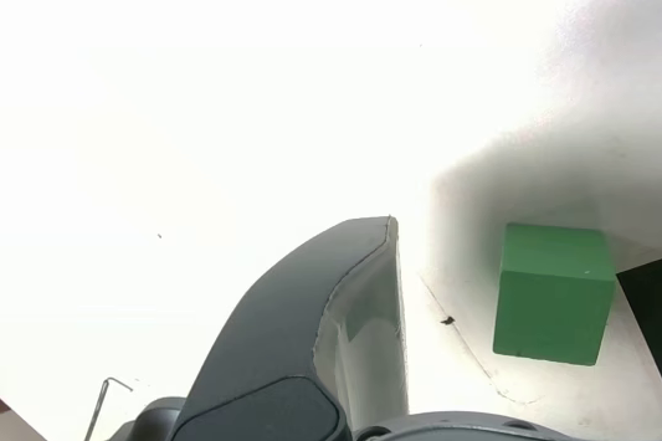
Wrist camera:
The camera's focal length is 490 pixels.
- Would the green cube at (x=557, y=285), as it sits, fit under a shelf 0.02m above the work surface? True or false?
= False
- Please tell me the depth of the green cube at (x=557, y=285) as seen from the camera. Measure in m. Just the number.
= 0.174
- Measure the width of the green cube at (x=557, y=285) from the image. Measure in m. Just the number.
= 0.039
